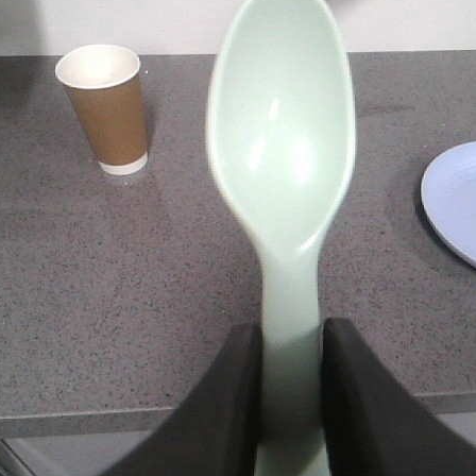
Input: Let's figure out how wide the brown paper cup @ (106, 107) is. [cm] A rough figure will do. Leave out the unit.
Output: 8
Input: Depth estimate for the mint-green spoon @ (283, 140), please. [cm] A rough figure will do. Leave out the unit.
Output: 15
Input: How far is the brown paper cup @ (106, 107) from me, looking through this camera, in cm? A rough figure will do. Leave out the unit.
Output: 56
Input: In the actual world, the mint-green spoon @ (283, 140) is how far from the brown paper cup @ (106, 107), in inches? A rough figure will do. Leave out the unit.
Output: 18
